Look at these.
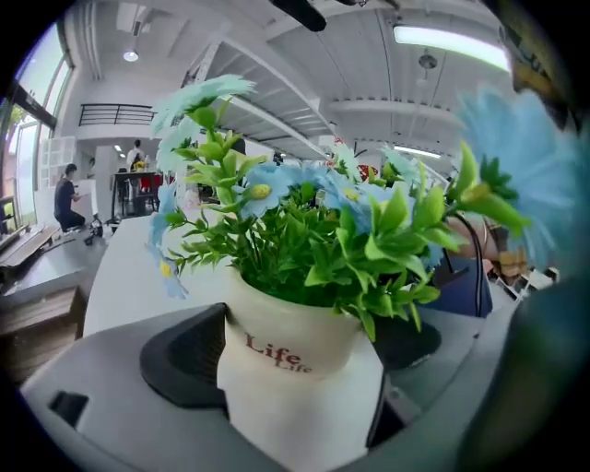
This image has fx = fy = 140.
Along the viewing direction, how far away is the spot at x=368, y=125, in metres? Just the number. 2.73
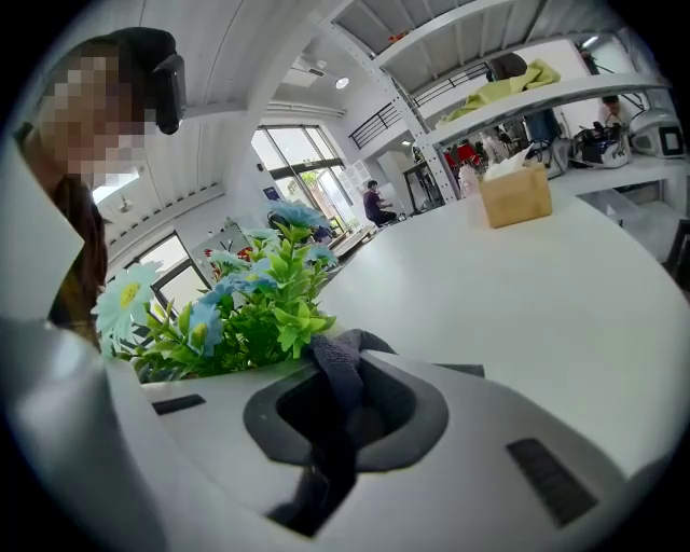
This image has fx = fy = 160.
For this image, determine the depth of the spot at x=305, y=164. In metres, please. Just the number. 4.61
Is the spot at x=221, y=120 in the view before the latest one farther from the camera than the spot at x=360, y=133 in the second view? No.
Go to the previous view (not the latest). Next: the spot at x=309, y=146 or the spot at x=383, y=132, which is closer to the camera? spot at x=309, y=146
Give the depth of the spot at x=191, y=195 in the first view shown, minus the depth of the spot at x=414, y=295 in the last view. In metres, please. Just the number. 0.54
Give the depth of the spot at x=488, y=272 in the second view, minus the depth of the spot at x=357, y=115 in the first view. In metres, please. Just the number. -2.26
